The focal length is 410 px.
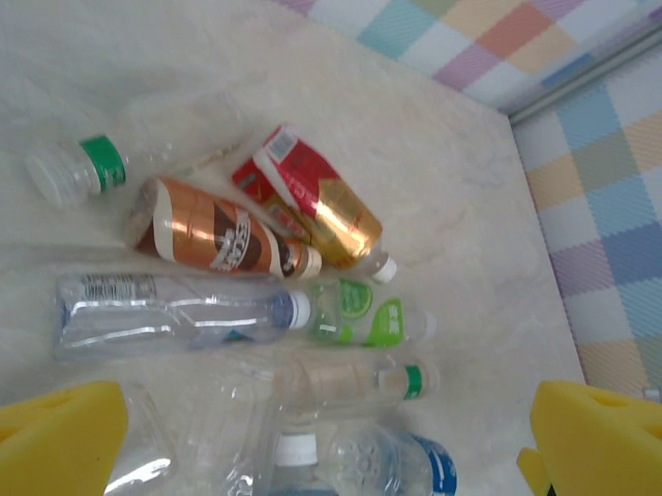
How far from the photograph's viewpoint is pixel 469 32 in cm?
61.6

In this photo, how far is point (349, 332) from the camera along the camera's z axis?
13.45 inches

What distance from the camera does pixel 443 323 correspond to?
19.82 inches

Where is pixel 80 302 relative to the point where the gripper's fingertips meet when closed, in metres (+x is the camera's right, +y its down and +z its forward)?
(-0.142, -0.005, 0.139)

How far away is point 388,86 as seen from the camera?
0.595 metres

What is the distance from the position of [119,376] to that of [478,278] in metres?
0.473

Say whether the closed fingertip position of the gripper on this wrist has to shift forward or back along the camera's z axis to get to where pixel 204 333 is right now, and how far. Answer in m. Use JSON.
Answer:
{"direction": "forward", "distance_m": 0.188}

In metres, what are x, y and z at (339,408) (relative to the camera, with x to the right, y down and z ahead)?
(0.014, 0.148, 0.376)

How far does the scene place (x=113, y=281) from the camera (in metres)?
0.249

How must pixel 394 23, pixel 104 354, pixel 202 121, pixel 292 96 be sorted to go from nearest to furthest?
pixel 104 354 → pixel 202 121 → pixel 292 96 → pixel 394 23

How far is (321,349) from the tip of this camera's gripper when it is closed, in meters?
0.296

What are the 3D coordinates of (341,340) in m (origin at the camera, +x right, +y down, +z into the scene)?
(0.014, 0.077, 0.342)

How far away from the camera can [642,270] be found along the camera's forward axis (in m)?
0.665

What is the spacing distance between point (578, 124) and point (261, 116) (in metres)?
0.646

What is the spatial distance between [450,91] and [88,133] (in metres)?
0.593

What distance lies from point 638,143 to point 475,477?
0.613 meters

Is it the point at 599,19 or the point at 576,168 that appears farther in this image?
the point at 576,168

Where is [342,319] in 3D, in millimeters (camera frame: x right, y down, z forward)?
(15, 59, 340)

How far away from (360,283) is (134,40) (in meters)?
0.301

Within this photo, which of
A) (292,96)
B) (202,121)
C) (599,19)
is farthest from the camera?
(599,19)

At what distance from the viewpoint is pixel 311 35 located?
525mm

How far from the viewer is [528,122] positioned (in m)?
0.831

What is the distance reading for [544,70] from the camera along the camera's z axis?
731mm

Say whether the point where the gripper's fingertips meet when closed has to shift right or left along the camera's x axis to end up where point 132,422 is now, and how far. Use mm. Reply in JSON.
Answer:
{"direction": "left", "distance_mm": 106}

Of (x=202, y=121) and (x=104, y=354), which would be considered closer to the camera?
(x=104, y=354)

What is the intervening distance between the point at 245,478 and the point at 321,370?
0.110 m

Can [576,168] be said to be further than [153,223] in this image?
Yes
